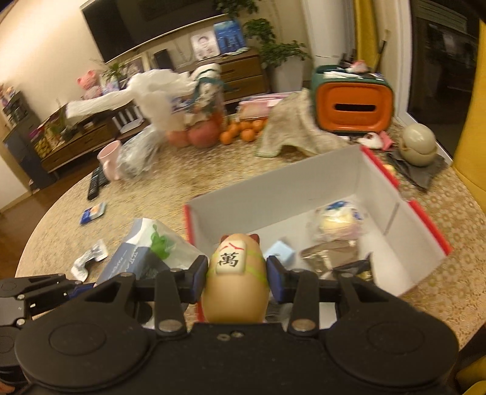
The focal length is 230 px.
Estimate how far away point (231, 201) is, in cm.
32.3
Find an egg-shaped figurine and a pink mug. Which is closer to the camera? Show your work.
Egg-shaped figurine: at (235, 294), depth ≈ 11.1 cm
Pink mug: at (108, 155), depth ≈ 55.6 cm
Depths: 11.1 < 55.6
Closer: egg-shaped figurine
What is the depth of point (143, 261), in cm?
14.8
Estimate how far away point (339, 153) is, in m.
0.301
